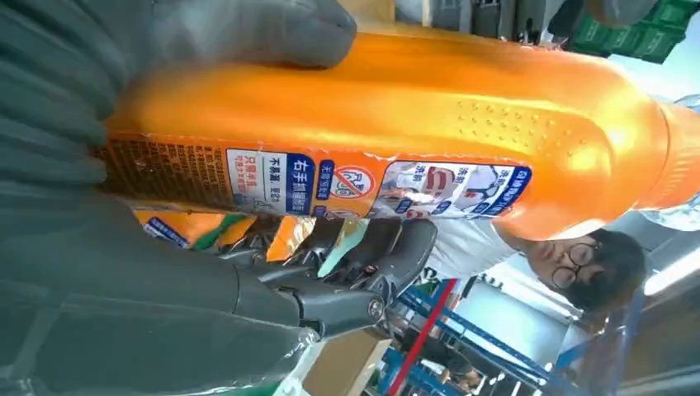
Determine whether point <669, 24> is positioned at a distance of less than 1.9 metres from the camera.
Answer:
no
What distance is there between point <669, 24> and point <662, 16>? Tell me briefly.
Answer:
The direct distance between point <669, 24> and point <662, 16> works out to 0.07 metres.
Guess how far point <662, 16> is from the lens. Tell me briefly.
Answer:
Point <662, 16> sits 2.48 metres from the camera.
